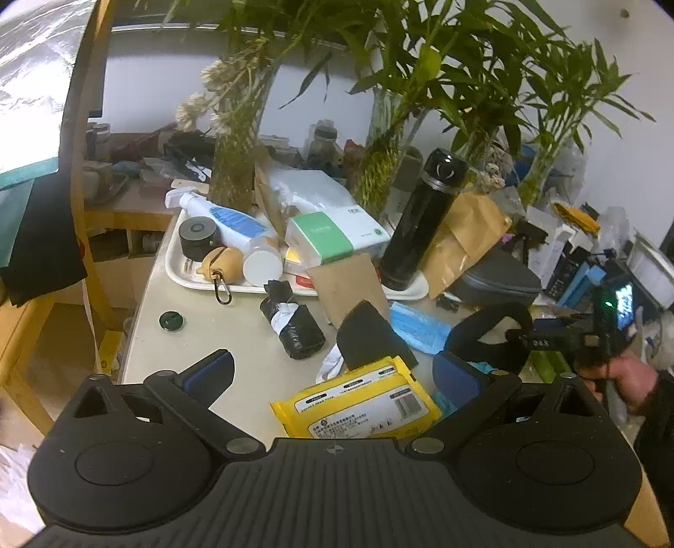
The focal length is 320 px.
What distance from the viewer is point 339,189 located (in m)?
0.557

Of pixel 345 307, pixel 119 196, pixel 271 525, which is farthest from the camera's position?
pixel 119 196

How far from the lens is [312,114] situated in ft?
2.967

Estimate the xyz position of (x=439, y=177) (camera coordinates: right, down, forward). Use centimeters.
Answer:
(14.7, -14.4, 40.0)

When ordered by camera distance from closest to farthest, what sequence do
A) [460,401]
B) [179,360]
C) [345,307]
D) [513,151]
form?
1. [460,401]
2. [179,360]
3. [345,307]
4. [513,151]

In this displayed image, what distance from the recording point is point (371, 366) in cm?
30.2

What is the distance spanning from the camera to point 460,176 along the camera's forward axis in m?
0.397

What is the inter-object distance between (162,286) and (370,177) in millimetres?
383

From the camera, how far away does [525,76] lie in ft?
1.589

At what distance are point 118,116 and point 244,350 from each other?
0.957m

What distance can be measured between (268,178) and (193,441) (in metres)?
0.514

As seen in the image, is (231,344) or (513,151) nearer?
(231,344)

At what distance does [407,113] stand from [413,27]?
0.152 metres

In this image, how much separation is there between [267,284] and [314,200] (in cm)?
17.7

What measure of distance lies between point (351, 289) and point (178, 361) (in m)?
0.230

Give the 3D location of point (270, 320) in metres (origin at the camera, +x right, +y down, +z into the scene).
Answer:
(-0.077, 0.048, 0.374)

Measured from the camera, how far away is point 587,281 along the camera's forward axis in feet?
1.791

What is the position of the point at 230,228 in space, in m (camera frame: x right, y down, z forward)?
(-0.155, -0.079, 0.449)

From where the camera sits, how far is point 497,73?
0.515 metres

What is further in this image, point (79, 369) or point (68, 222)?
point (79, 369)

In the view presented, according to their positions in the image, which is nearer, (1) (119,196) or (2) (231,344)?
(2) (231,344)

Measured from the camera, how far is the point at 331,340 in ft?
1.307

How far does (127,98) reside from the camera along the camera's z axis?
0.719m
